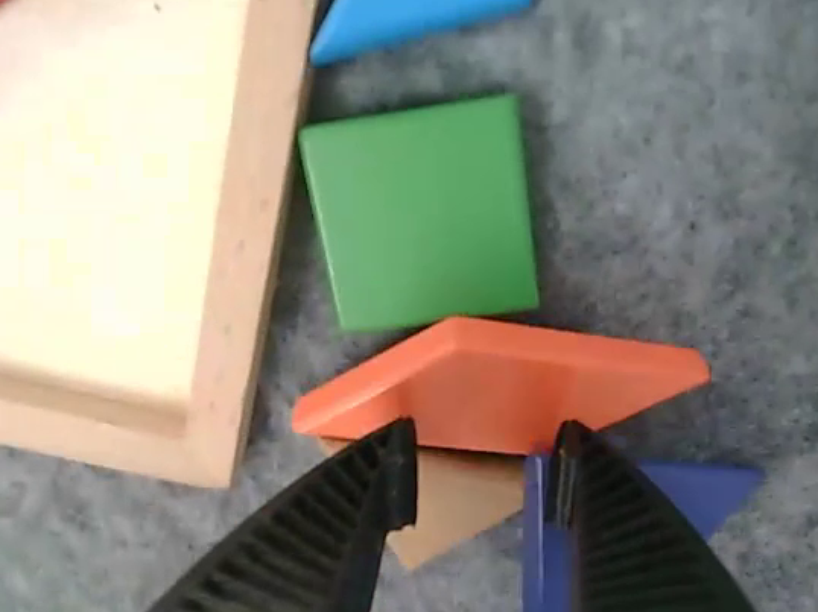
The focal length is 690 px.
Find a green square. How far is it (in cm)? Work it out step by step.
Pixel: (417, 190)
Edge pixels: (319, 230), (526, 201)
Apparent size = sqrt((526 - 319)**2 + (230 - 201)**2) = 209 px
Physical size ~ 3.5 cm
Distance from the camera = focal length * physical size / apparent size = 690 * 3.5 / 209 = 11.6 cm
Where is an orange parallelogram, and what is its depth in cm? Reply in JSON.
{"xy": [481, 384], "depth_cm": 11.5}
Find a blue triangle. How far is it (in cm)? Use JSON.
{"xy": [383, 8], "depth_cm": 10.2}
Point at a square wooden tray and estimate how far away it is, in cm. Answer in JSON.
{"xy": [137, 96], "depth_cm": 11.6}
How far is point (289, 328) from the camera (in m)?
0.131
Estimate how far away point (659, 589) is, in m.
0.085
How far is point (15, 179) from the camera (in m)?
0.121
